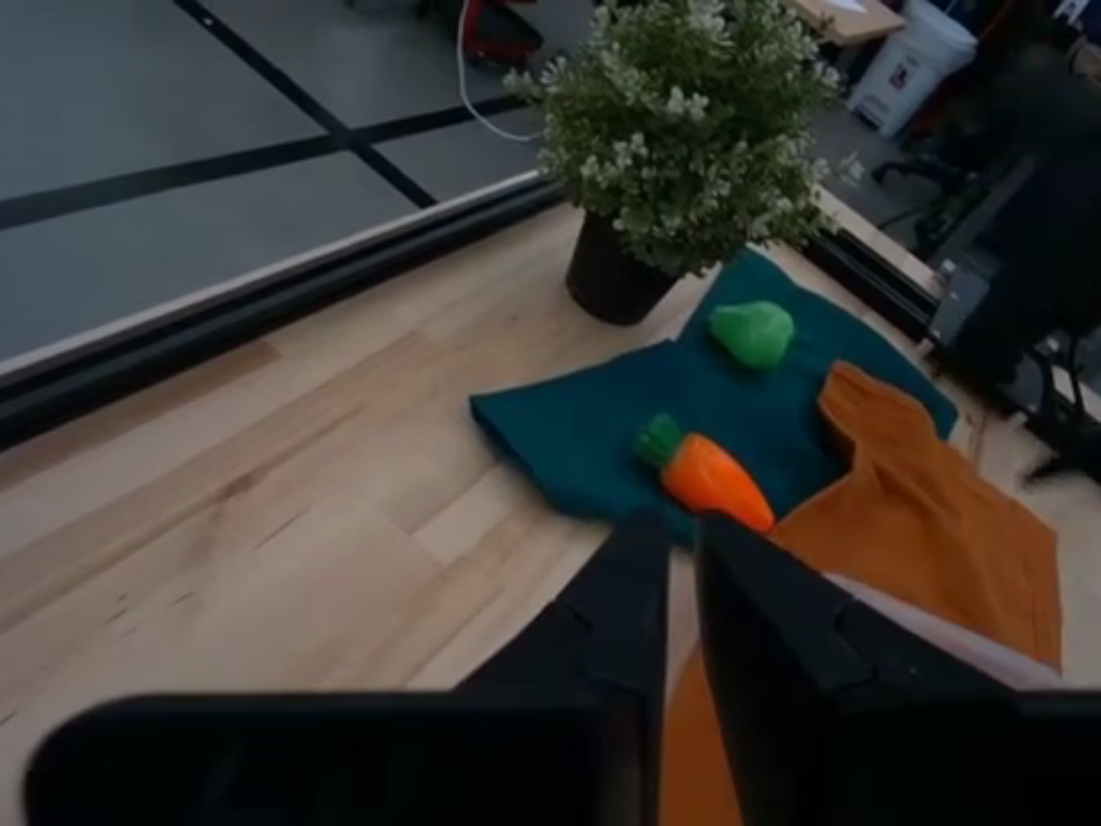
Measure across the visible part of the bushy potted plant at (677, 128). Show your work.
Actual span ≈ 16.7 cm
Edge pixels: (546, 173), (835, 74)
Apparent span = √((835 − 546)² + (173 − 74)²) = 305 px
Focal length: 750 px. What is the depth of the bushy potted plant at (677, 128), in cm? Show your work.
Distance from the camera = focal length × actual span ÷ apparent span = 750 × 16.7 ÷ 305 = 41.1 cm
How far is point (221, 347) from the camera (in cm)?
36.5
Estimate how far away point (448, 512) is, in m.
0.364
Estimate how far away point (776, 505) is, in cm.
45.9
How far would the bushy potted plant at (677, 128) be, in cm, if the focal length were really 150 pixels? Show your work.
Distance from the camera = focal length × actual span ÷ apparent span = 150 × 16.7 ÷ 305 = 8.2 cm
